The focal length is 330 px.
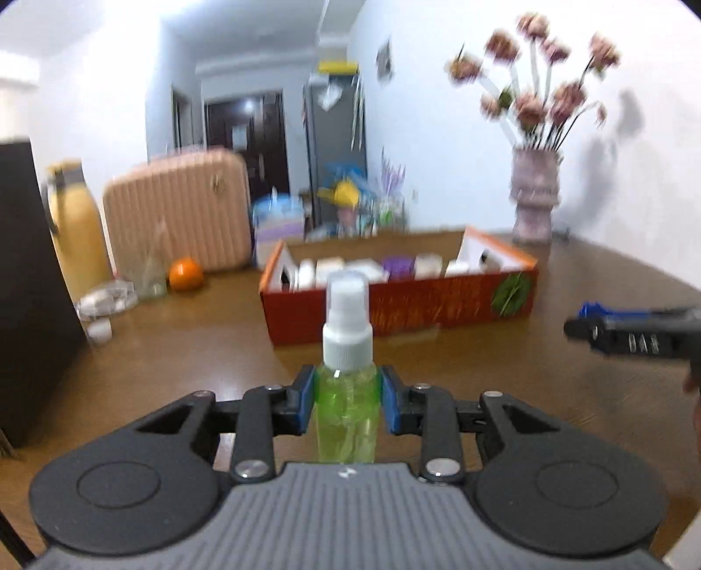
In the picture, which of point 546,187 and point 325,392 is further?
point 546,187

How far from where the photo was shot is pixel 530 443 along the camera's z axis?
62mm

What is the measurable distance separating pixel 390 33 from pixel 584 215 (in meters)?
2.012

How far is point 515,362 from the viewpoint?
299mm

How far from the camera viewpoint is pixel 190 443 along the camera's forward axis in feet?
0.213

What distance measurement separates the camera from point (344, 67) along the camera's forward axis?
2757 millimetres

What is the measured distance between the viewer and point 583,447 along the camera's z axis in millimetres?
55

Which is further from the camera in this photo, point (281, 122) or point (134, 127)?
point (281, 122)

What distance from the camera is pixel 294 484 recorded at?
54 mm

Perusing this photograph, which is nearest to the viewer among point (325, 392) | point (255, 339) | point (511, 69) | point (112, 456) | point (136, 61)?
point (112, 456)

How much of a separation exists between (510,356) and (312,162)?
10.055 ft

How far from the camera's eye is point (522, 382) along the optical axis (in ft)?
0.882

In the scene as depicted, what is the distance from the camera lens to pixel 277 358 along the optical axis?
0.340 m

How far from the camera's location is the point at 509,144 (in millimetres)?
1037

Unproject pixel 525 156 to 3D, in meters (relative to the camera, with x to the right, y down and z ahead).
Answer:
(0.423, -0.327, 0.661)

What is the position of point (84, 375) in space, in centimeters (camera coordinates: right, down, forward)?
(-33.7, 10.6, 30.3)

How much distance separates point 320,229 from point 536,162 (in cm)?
258.5

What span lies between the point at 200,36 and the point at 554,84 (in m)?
3.857

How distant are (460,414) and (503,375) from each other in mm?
227

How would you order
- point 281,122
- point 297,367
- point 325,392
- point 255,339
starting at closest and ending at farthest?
point 325,392
point 297,367
point 255,339
point 281,122

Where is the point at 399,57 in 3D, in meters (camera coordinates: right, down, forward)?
(0.333, -1.597, 1.798)

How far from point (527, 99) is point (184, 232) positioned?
719mm
